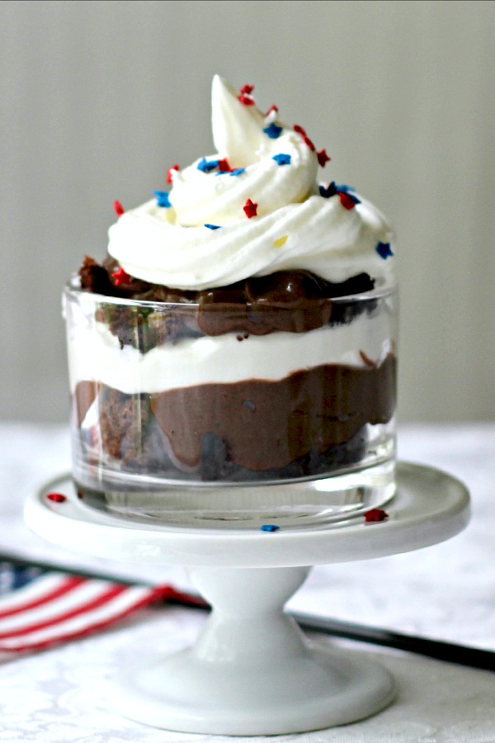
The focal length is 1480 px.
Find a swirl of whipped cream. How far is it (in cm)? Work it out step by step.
Position in the image: (256, 237)
Edges: (110, 227), (378, 212)
Span in the image = √((378 - 110)² + (227 - 212)²) = 268 px
Actual span ≈ 7.3 cm
Depth = focal length · actual span / span in the image = 1480 · 7.3 / 268 = 40.3 cm
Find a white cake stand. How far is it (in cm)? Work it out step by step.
Position in the image: (249, 608)
Edges: (41, 536), (464, 526)
Span in the image = √((464 - 41)² + (536 - 526)²) = 423 px
Actual span ≈ 11.9 cm
Depth = focal length · actual span / span in the image = 1480 · 11.9 / 423 = 41.6 cm
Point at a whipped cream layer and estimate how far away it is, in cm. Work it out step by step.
Position in the image: (215, 352)
Edges: (69, 365), (391, 345)
Span in the image = √((391 - 69)² + (365 - 345)²) = 323 px
Actual span ≈ 8.5 cm
Depth = focal length · actual span / span in the image = 1480 · 8.5 / 323 = 38.9 cm
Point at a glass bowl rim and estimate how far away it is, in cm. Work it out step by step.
Position in the image: (103, 298)
Edges: (66, 295), (395, 293)
Span in the image = √((395 - 66)² + (295 - 293)²) = 329 px
Actual span ≈ 9.0 cm
Depth = focal length · actual span / span in the image = 1480 · 9.0 / 329 = 40.5 cm
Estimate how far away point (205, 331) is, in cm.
38.4
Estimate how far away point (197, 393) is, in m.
0.387
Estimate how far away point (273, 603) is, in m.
0.427
